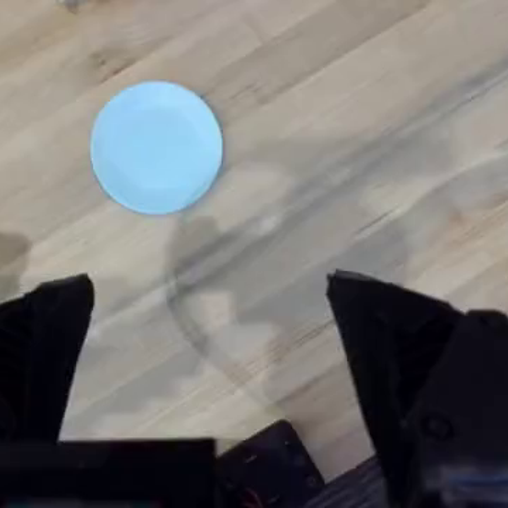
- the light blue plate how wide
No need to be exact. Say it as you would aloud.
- Eleven centimetres
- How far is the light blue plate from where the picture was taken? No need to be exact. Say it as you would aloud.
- Forty-five centimetres
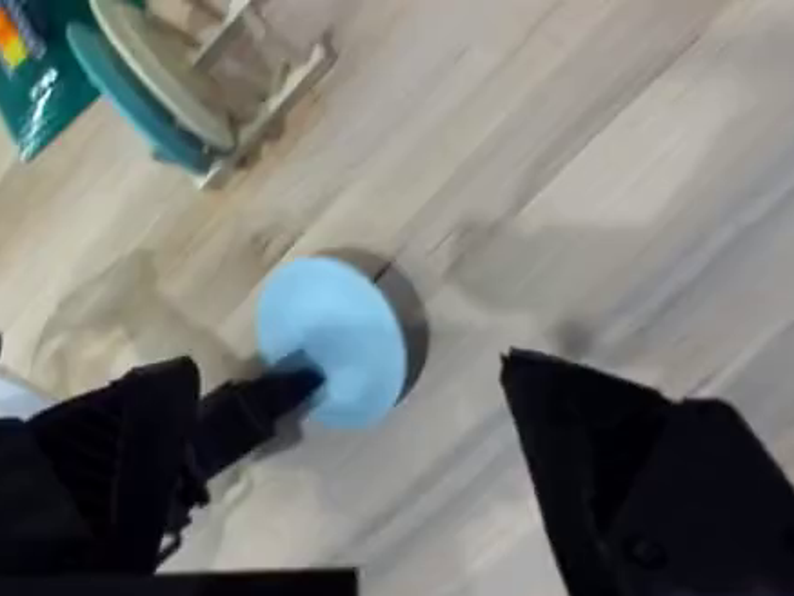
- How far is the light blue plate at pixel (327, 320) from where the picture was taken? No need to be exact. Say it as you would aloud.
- Forty-three centimetres
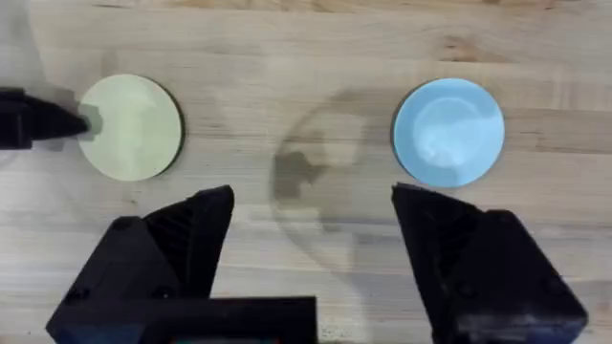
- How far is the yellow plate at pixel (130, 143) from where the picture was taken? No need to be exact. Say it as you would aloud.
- Thirty-eight centimetres
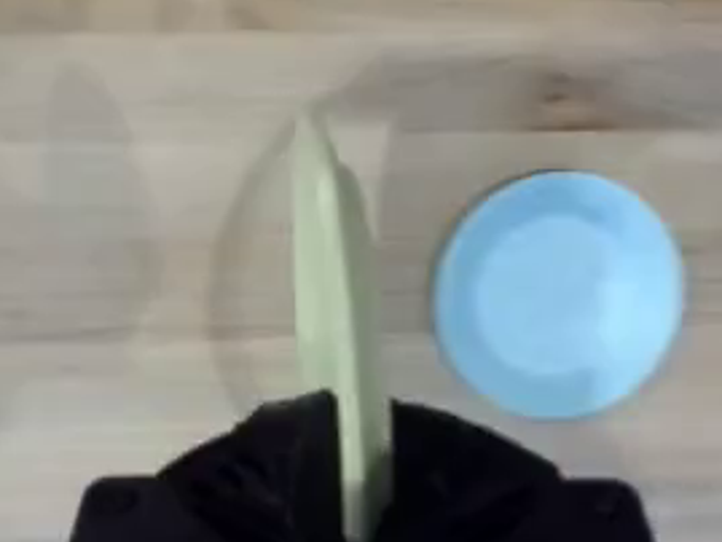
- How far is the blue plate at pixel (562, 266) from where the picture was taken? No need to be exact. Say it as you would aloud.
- Forty-five centimetres
